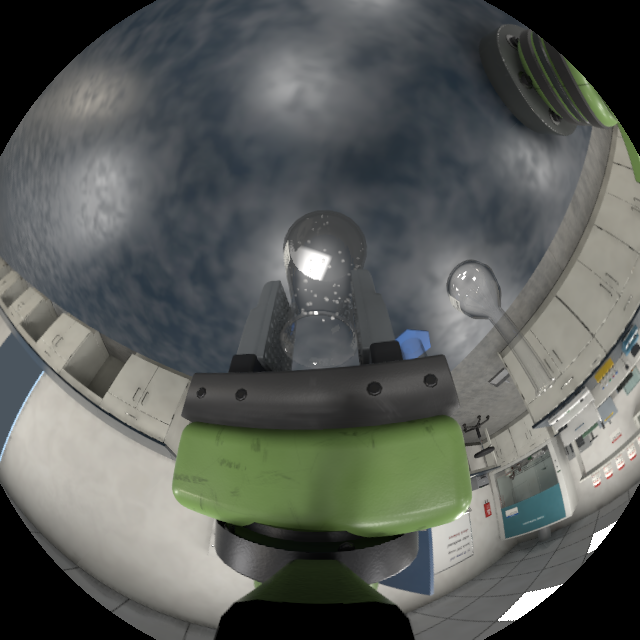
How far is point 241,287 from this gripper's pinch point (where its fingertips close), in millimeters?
212

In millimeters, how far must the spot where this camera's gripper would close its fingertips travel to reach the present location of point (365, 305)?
43

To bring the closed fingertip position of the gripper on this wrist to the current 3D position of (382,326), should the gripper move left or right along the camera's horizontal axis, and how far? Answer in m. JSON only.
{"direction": "right", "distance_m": 0.025}

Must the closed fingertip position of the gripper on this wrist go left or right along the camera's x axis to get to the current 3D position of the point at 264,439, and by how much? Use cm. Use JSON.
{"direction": "left", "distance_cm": 1.6}

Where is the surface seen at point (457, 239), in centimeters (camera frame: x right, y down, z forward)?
(18.7, -11.0, 24.0)

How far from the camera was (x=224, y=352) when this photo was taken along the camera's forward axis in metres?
0.396

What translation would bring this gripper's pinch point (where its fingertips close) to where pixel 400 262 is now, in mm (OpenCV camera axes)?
(108, -64, 139)

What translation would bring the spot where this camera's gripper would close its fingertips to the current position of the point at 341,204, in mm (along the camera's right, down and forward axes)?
(25, -123, 98)

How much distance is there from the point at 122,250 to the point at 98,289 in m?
0.176

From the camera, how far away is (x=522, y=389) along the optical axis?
1104 mm

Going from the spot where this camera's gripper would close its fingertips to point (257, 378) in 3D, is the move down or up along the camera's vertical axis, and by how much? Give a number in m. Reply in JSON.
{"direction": "down", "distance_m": 0.033}

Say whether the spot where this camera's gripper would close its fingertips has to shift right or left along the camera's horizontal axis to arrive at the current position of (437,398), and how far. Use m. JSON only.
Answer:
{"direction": "right", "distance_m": 0.034}

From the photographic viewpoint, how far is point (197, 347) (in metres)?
0.394

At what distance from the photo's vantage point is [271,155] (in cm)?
19.2

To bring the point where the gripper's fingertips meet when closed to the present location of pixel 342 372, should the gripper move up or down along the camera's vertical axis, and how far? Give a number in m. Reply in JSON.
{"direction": "down", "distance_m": 0.029}

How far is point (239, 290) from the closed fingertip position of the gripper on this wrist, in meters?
0.217

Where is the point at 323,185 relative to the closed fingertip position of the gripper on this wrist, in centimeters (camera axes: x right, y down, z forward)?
(0.4, -14.1, 8.4)

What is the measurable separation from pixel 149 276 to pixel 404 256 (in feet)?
1.353

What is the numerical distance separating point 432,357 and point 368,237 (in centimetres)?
22.2

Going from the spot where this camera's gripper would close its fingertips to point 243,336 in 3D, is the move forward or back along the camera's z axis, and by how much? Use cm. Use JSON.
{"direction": "back", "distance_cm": 3.7}
